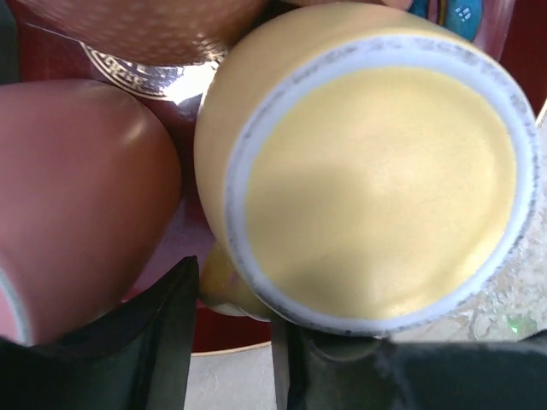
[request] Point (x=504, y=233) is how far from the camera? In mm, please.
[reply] 76 mm.
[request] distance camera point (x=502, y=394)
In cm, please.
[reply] 3.2 cm.
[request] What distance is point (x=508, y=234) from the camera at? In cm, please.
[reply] 7.7 cm.
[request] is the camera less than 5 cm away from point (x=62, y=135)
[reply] No.
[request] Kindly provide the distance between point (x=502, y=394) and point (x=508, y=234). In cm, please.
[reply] 5.4 cm.
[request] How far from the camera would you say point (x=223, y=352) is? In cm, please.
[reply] 17.3 cm.
